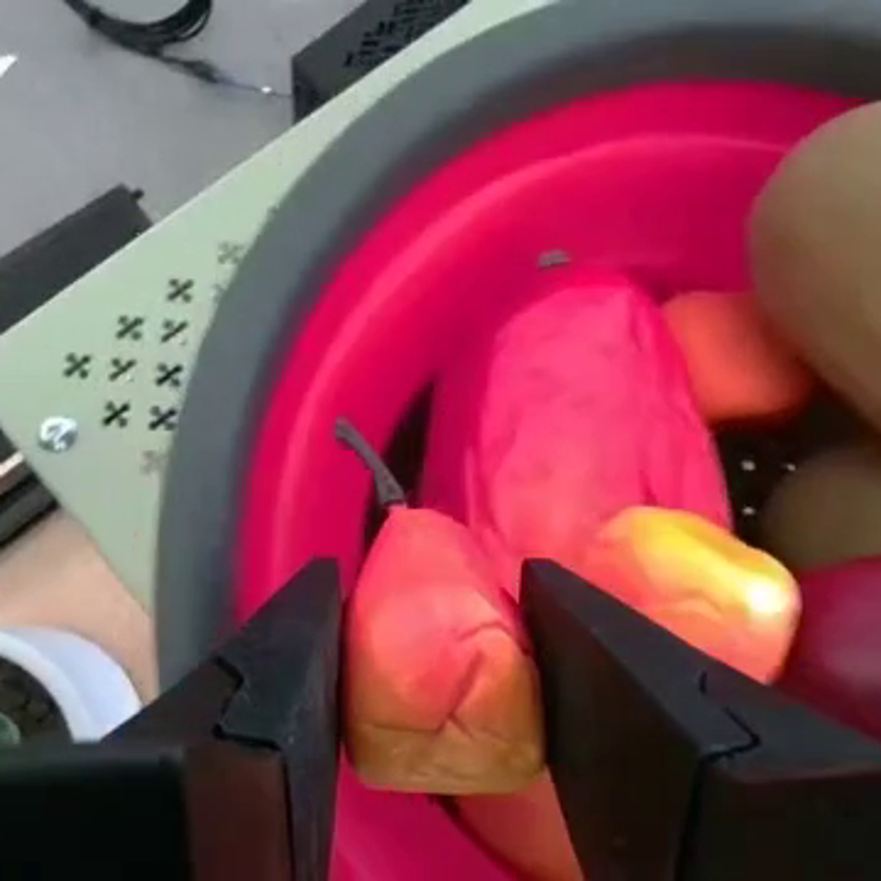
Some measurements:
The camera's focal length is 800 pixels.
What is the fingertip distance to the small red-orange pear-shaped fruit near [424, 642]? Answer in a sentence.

Measured at the fingertips, my distance to the small red-orange pear-shaped fruit near [424, 642] is 2 cm.

